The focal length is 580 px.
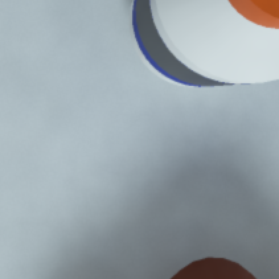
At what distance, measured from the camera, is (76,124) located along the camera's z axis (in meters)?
0.244

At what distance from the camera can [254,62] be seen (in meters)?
0.160

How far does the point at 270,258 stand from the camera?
0.843 ft

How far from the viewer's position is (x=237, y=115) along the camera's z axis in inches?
9.88

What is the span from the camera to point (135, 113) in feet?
0.808

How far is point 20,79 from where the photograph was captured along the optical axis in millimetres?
240
